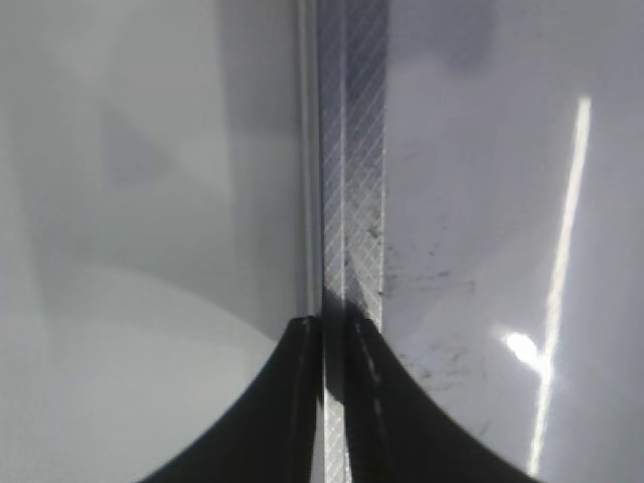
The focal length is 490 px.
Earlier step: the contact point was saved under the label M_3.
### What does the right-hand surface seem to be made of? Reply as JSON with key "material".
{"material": "smooth, shiny metal or plastic"}

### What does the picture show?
A blurry close-up shows dark gripper tips at the bottom edge, in front of smooth grey surfaces divided by a textured vertical strip.

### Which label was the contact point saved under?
The contact point was saved under the label M_3.

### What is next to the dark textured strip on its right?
A smooth grey surface with dark scuff marks and bright reflections is to the right of the strip.

### Check whether the distance from the camera to the point @ 352,151 exceeds 5 cm. (yes/no)
yes

### What's the depth of the surface at 591,75 in this frame? Round it.
12 cm from the camera.

